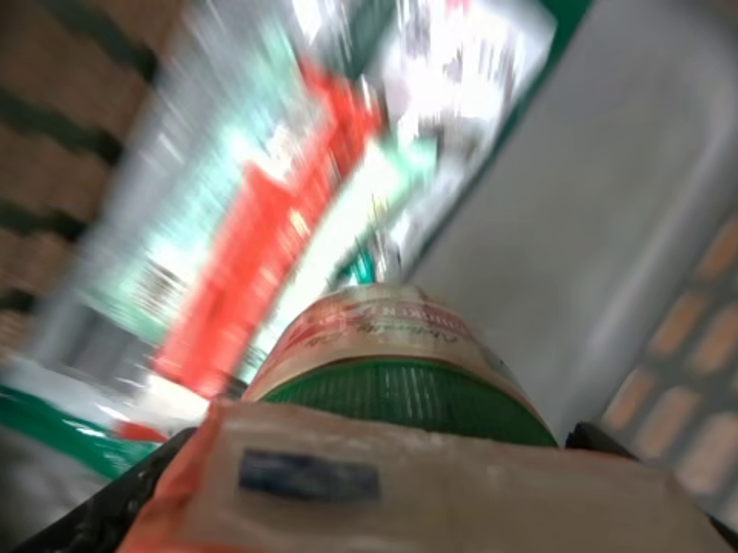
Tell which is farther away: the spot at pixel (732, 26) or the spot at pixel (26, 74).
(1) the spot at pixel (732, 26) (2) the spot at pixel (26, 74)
(1)

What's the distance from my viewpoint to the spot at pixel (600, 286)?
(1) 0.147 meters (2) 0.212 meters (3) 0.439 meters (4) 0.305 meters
(2)

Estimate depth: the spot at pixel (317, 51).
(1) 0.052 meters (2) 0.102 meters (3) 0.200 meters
(3)

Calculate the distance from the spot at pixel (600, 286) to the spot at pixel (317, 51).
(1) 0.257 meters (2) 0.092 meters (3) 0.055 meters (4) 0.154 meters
(4)

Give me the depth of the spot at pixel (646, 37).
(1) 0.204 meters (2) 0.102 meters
(1)

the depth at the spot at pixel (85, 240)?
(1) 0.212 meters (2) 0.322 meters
(1)

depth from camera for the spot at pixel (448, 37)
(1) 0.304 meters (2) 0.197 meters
(2)

